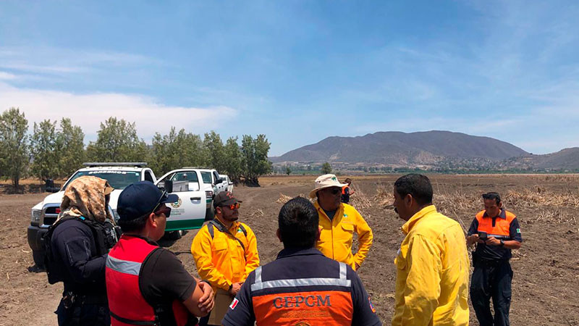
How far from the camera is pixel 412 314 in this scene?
2.13 m

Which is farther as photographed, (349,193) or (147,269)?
(349,193)

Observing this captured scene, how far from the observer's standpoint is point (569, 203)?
1574 cm

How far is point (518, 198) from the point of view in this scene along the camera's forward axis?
16.6 metres

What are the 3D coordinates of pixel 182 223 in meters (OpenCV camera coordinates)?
(-2.63, 1.48, 8.86)

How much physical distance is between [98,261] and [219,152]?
4907cm

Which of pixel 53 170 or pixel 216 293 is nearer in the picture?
pixel 216 293

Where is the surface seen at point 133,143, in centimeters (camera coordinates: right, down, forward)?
(-1777, -219, 4125)

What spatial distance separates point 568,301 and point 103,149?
41444 mm

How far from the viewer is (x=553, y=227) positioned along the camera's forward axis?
11500 mm

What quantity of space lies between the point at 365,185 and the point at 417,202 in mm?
41782

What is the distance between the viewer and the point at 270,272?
1853mm

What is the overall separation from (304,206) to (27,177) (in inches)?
1606

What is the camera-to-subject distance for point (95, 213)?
9.37 feet

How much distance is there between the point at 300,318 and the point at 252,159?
5256 cm

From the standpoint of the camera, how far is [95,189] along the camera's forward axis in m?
2.94

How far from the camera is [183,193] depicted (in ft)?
29.9

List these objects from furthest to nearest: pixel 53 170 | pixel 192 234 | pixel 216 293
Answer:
pixel 53 170
pixel 192 234
pixel 216 293

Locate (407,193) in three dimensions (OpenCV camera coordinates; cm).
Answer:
(84, 22, 256)

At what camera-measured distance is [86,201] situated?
9.23 feet

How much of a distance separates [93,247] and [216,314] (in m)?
1.40

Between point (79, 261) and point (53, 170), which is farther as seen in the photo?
point (53, 170)

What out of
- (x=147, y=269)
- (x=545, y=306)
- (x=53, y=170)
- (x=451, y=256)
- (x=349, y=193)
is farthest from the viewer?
(x=53, y=170)
